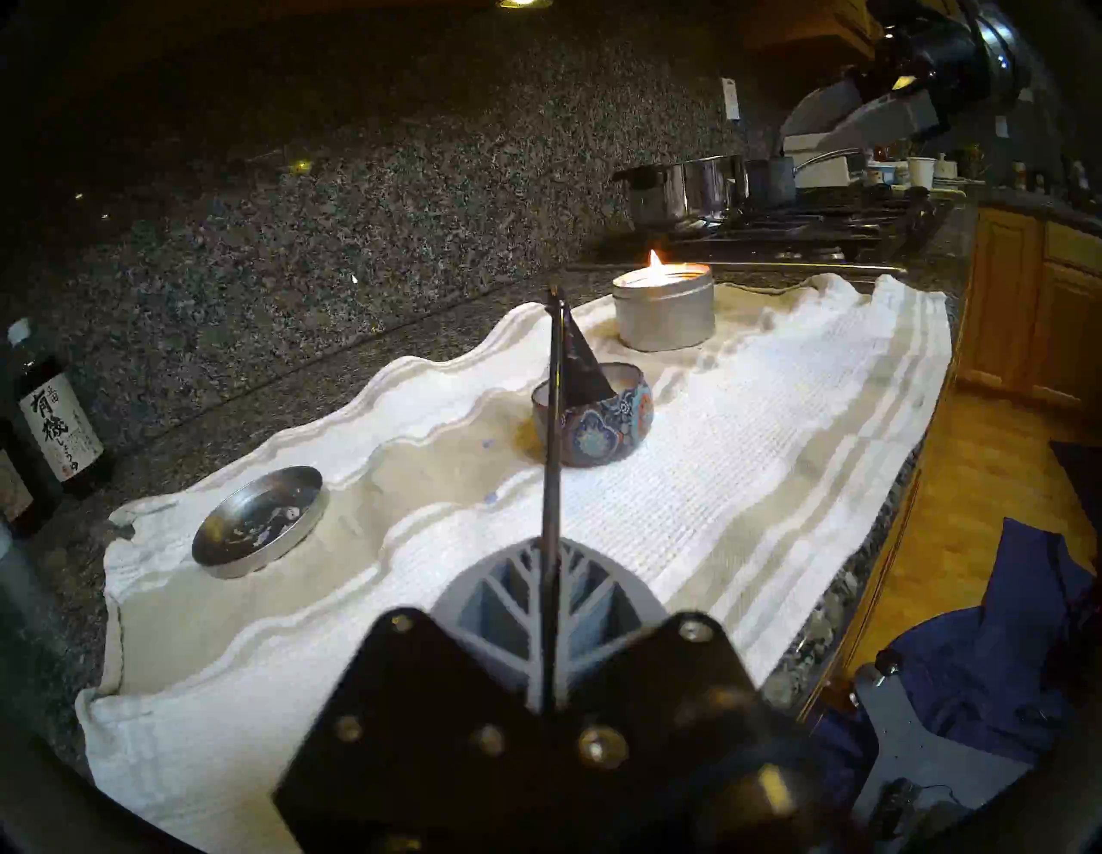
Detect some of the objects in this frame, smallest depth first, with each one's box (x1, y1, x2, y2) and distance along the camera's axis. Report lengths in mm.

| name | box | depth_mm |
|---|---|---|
| colorful patterned bowl | [532, 363, 654, 467] | 192 |
| white striped towel | [77, 275, 951, 854] | 193 |
| round metal lid | [192, 466, 327, 579] | 221 |
| black gas stove | [591, 188, 951, 266] | 542 |
| stainless steel pot | [613, 155, 749, 229] | 600 |
| white cup | [907, 157, 935, 189] | 930 |

